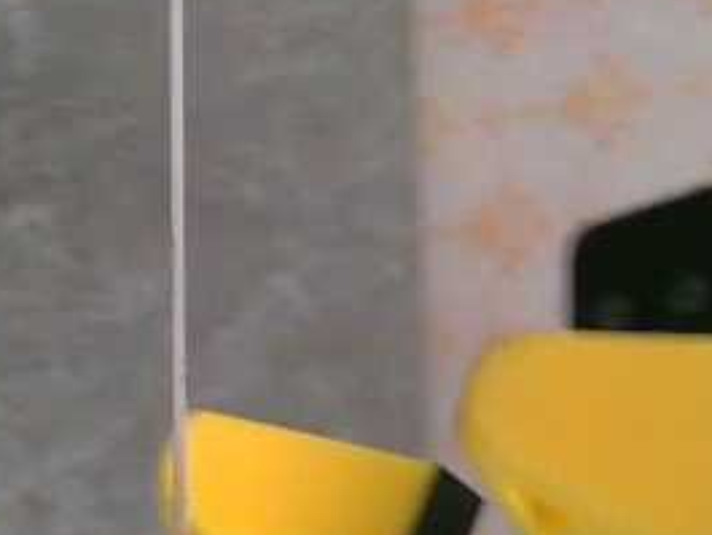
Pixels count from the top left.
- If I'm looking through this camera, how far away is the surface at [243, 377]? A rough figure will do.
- 19 inches
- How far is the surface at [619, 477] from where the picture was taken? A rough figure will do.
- 5 inches
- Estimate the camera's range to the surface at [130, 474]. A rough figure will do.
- 16 inches
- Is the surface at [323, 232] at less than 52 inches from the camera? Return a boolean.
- true
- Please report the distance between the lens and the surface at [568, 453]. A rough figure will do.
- 5 inches
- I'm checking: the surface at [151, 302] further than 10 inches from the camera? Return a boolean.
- true
